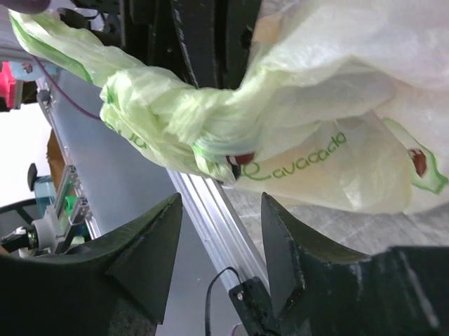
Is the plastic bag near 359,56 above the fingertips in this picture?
yes
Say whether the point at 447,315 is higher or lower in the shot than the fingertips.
lower
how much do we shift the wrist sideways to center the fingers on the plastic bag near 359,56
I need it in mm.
right 54 millimeters
